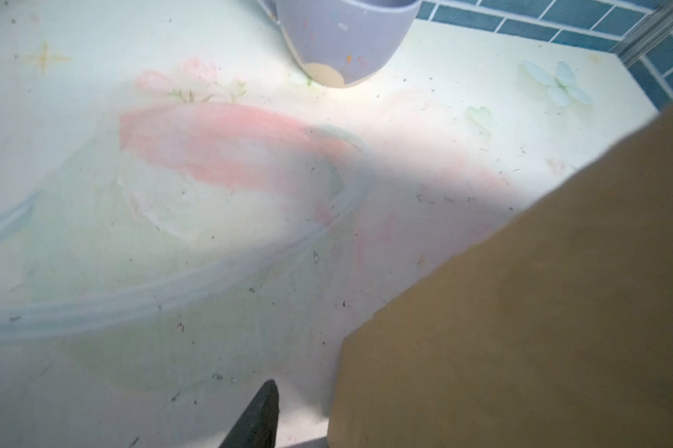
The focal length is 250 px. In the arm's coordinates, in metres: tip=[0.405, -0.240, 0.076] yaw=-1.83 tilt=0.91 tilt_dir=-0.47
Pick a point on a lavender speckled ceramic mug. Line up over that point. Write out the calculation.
Lavender speckled ceramic mug: at (344, 36)
Going straight down, the gripper lands at: (304, 379)
Error right in the image ~ 0.010 m
Error up in the image ~ 0.212 m
Image right, in the arm's axes = (cos(yaw), sin(yaw)) = (cos(-1.83), sin(-1.83)) = (-0.256, -0.967)
Image up, in the arm's axes = (-sin(yaw), cos(yaw)) = (0.967, -0.256)
Move = error right * image right + error up * image up = 0.010 * (-0.256, -0.967) + 0.212 * (0.967, -0.256) = (0.202, -0.064) m
New position = tip + move = (0.405, -0.240) + (0.202, -0.064) = (0.607, -0.304) m
Length of the move = sqrt(0.202**2 + (-0.064)**2) = 0.212 m
Lined up already (within 0.02 m)? 0.212 >= 0.02, so no
